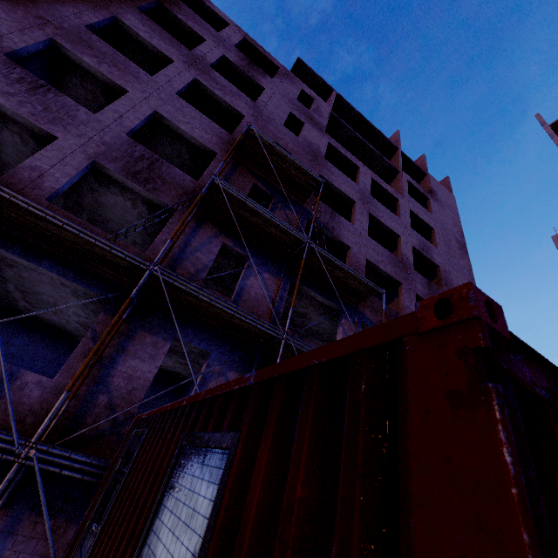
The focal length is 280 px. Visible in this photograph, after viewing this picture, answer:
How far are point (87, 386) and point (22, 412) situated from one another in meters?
1.16

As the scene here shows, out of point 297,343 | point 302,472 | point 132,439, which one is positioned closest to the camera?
point 302,472

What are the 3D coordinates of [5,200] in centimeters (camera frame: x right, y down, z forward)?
(-609, -176, 621)

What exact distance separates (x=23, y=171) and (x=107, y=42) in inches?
422

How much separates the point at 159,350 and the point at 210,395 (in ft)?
21.1

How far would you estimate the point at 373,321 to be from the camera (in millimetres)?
13211

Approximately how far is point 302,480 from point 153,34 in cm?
1891

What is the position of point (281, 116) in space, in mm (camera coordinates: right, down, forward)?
(131, -9780, 16781)

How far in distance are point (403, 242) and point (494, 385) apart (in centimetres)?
1942

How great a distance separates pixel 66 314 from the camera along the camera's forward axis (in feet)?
35.7

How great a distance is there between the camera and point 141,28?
1330cm

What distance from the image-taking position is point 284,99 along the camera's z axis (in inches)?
705

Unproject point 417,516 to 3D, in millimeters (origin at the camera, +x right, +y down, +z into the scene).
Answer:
(279, 479, 563)

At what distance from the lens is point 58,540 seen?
17.6ft

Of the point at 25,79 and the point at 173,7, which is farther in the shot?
the point at 173,7

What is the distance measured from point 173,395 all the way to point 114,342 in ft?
28.6

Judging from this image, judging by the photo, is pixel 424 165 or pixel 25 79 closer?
pixel 25 79

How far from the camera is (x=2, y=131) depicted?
383 inches

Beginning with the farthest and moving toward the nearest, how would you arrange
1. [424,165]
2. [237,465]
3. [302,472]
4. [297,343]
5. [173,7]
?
[424,165], [173,7], [297,343], [237,465], [302,472]

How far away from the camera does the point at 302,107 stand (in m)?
18.8

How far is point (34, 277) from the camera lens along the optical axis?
8859 mm

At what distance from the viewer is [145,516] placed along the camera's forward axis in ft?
6.48

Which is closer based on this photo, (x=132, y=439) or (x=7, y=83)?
(x=132, y=439)
